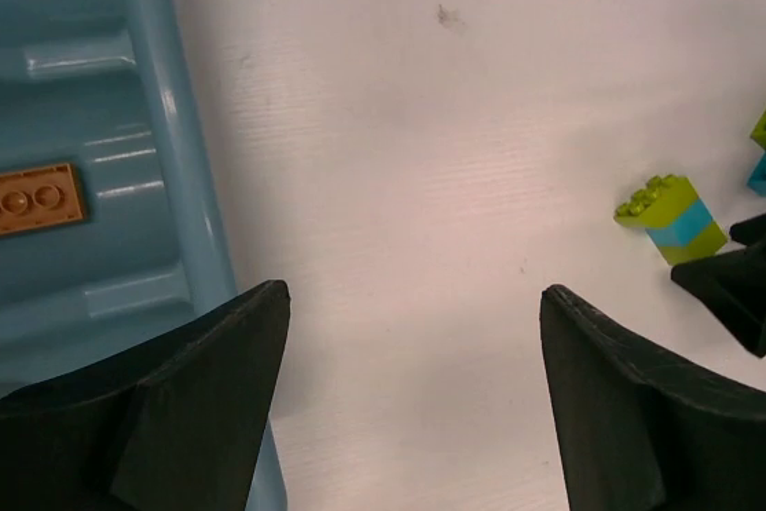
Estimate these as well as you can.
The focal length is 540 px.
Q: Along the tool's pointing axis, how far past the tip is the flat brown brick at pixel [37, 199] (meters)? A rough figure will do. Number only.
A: 0.12
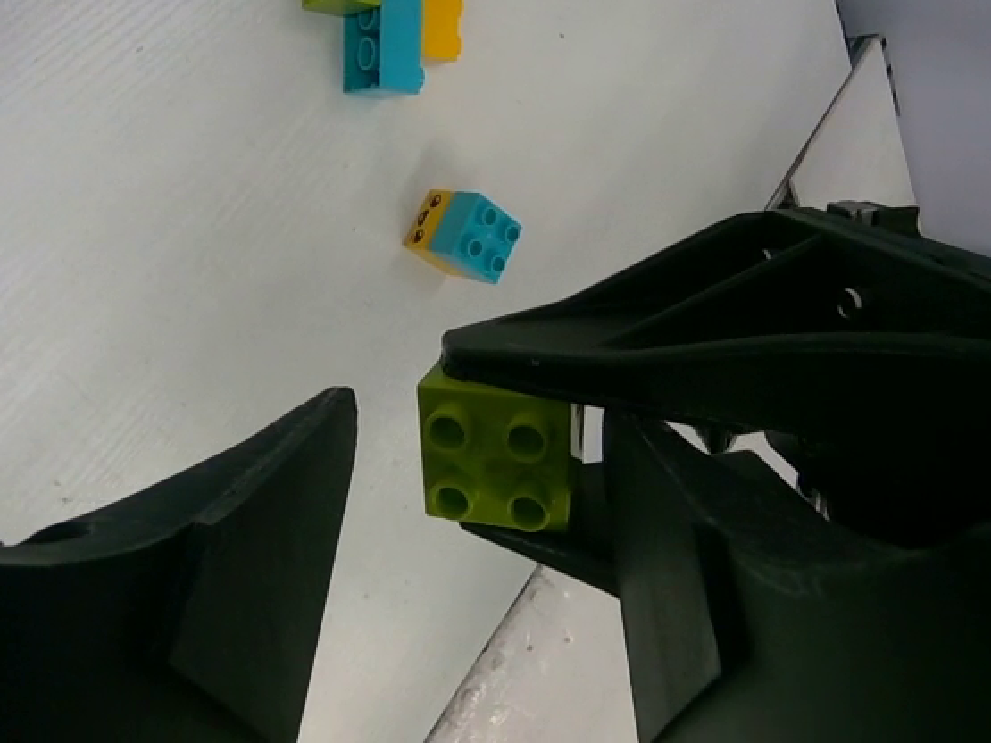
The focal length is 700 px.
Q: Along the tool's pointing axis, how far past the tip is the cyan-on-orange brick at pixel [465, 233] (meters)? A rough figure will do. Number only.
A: 0.15
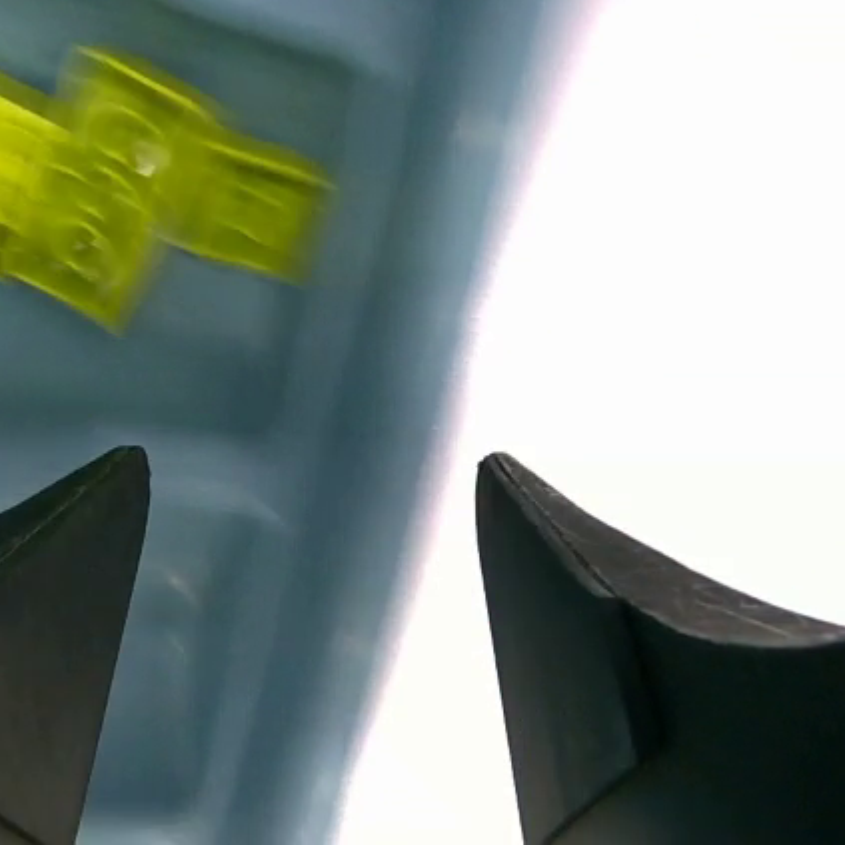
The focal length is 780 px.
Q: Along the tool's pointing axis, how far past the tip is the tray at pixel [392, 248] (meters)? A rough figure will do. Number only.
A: 0.12
